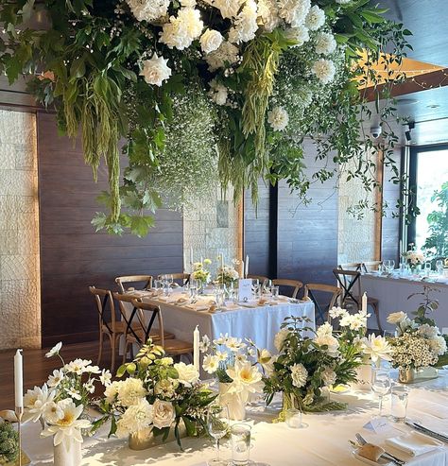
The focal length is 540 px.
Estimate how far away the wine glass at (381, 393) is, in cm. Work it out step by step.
Edges: (382, 368), (380, 414)
Physical span ≈ 19.6 cm
Span in pixels = √((382 − 380)² + (414 − 368)²) = 46 px
Distance = focal length × physical span ÷ span in pixels = 540 × 19.6 ÷ 46 = 230.1 cm
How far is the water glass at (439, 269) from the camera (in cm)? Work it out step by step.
Edges: (438, 260), (440, 276)
Physical span ≈ 23.5 cm
Span in pixels = √((440 − 438)² + (276 − 260)²) = 16 px
Distance = focal length × physical span ÷ span in pixels = 540 × 23.5 ÷ 16 = 793.1 cm
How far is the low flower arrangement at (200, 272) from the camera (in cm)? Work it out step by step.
Edges: (203, 259), (203, 286)
Physical span ≈ 30.4 cm
Span in pixels = 286 − 259 = 27 px
Distance = focal length × physical span ÷ span in pixels = 540 × 30.4 ÷ 27 = 608.0 cm
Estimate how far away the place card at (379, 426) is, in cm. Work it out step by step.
Edges: (363, 426), (391, 424)
Physical span ≈ 10.9 cm
Span in pixels = √((391 − 363)² + (426 − 424)²) = 28 px
Distance = focal length × physical span ÷ span in pixels = 540 × 10.9 ÷ 28 = 210.2 cm
